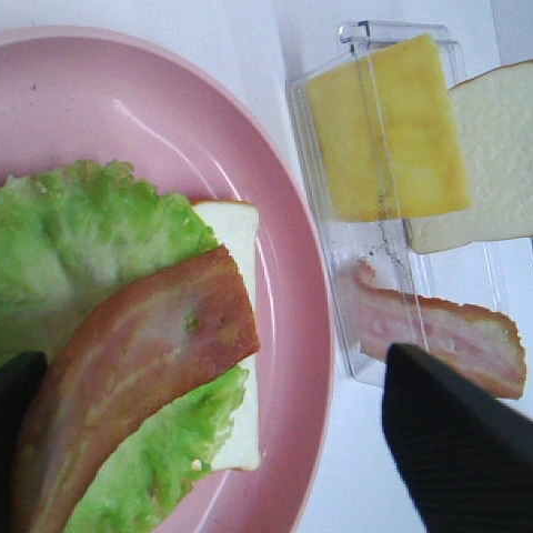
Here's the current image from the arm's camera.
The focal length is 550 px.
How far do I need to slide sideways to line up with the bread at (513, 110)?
17.9 cm to the right

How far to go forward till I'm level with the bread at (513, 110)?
22.7 cm

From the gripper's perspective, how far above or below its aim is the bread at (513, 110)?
3.0 cm up

